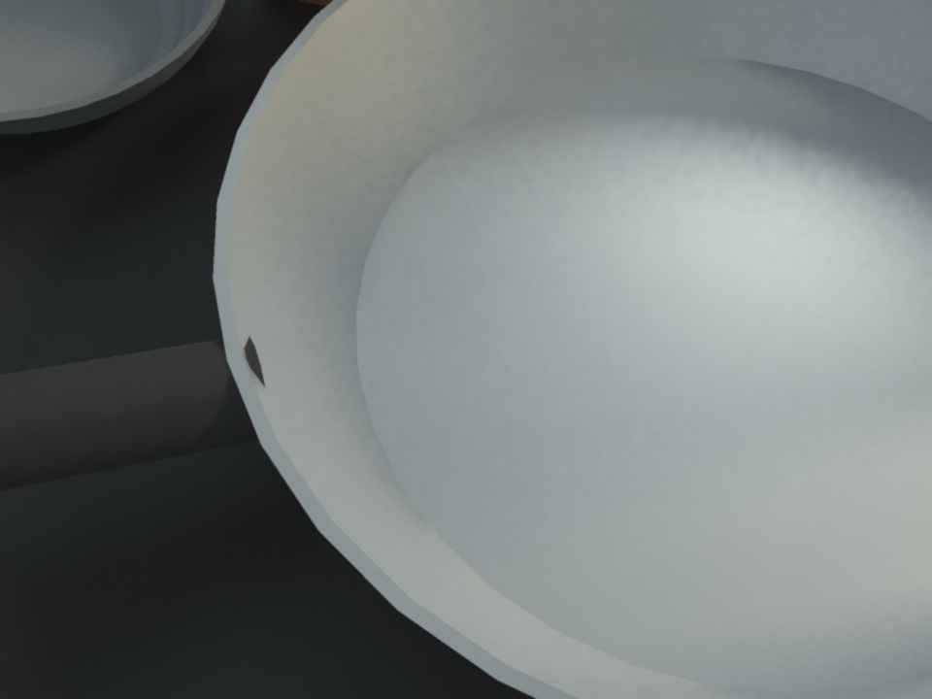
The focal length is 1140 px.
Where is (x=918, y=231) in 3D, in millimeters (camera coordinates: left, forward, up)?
(-118, 296, 31)

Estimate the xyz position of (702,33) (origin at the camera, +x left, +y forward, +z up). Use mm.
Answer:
(-68, 330, 91)

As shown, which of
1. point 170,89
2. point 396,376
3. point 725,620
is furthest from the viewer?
point 170,89

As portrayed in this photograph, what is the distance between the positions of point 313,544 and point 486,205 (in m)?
0.103

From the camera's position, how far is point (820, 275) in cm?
28.8

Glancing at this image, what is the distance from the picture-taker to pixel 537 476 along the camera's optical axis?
0.841 feet

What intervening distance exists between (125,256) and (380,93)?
0.078 meters

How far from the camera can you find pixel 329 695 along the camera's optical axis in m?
0.233

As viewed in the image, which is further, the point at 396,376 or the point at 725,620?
the point at 396,376

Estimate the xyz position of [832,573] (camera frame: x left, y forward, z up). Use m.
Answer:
(-0.078, 0.244, -0.048)

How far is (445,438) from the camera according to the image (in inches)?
10.30

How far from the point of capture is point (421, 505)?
252 mm

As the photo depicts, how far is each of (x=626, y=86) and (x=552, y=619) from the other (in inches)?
6.32

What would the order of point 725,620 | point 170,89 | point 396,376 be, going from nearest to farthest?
point 725,620 < point 396,376 < point 170,89

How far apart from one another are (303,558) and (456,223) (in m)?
0.098

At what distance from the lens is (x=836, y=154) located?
1.022 ft

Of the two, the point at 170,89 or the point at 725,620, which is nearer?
the point at 725,620

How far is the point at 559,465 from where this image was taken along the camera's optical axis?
0.258m

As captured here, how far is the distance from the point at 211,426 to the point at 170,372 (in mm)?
13

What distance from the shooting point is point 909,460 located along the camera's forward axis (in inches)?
10.20

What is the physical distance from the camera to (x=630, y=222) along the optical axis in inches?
11.72

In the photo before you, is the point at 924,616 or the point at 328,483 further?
the point at 924,616

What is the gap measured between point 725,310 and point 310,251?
0.103m
